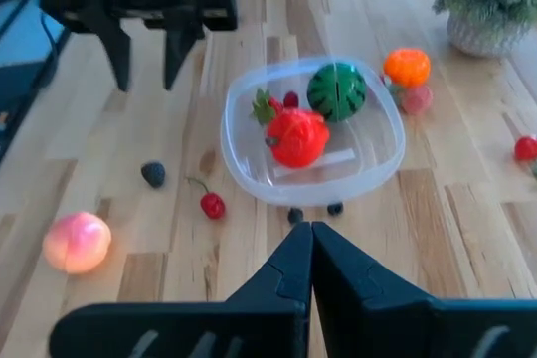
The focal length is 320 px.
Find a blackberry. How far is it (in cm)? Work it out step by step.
Position in the image: (152, 169)
Endpoints: (153, 161), (153, 187)
Apparent size = 187 - 161 = 26 px
Physical size ≈ 2.7 cm
Distance from the camera = focal length * physical size / apparent size = 320 * 2.7 / 26 = 33.2 cm
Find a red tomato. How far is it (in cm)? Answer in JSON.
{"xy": [530, 147], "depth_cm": 32.1}
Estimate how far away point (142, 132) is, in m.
0.39
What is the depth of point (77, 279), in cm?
29.1
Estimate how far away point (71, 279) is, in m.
0.29
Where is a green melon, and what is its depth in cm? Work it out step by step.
Position in the image: (335, 93)
Endpoints: (307, 92), (365, 92)
Apparent size = 365 - 307 = 58 px
Physical size ≈ 6.0 cm
Distance from the camera = focal length * physical size / apparent size = 320 * 6.0 / 58 = 33.1 cm
